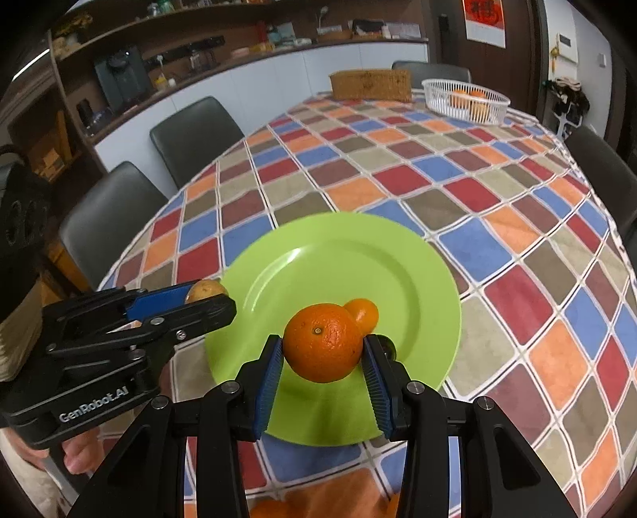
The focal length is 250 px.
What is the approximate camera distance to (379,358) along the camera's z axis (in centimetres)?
9.1

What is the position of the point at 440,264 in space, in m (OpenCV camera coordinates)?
(0.103, -0.009, 0.198)

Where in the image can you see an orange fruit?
(268,509)

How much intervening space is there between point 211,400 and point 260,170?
0.420 m

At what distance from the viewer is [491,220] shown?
24.3 cm

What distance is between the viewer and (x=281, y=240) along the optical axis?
254 millimetres

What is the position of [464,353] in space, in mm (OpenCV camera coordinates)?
(114, 63, 166)

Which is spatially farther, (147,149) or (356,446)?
(147,149)

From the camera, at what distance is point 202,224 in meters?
0.341

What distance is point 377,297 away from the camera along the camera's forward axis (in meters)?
0.208

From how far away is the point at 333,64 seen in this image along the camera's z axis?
127.3 centimetres

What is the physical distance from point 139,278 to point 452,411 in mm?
401

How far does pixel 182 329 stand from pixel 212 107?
3.609 ft

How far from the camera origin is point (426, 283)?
0.641ft

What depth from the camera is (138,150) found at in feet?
2.131

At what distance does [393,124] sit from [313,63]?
4.881 feet

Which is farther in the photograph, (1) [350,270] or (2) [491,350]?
(1) [350,270]

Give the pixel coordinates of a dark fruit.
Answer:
[388,346]

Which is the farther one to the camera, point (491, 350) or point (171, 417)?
point (491, 350)

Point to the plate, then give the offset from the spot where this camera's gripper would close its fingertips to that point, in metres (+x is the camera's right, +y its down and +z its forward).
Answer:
[339, 255], offset (0.015, -0.056, 0.112)

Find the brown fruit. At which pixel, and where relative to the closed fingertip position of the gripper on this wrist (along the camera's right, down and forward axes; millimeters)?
(205,289), offset (-72, -27, 9)
